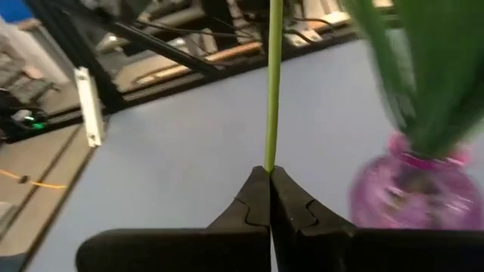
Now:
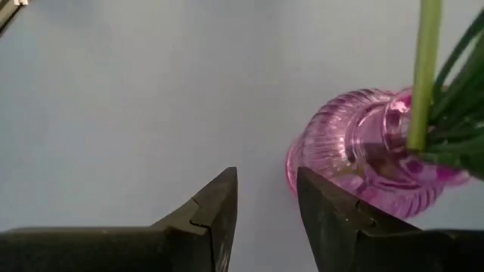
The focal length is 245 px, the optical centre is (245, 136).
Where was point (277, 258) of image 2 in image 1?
out of view
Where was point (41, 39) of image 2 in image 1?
[111, 168]
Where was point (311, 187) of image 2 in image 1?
on the gripper
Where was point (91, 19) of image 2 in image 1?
[148, 143]
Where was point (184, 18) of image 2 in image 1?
[223, 126]
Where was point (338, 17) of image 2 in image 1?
[360, 95]
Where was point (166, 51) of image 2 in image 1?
[213, 159]
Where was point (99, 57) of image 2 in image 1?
[158, 176]
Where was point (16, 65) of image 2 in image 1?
[93, 195]
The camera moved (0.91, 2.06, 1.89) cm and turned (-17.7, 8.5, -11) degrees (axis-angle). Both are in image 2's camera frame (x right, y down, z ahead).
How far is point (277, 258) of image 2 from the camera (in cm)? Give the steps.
Match in image 1: out of view, so can't triangulate
Depth by eye ≈ 17.1 cm
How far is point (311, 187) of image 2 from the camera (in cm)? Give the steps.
Match in image 1: it moves with the camera, so can't triangulate
Depth by eye ≈ 8.5 cm
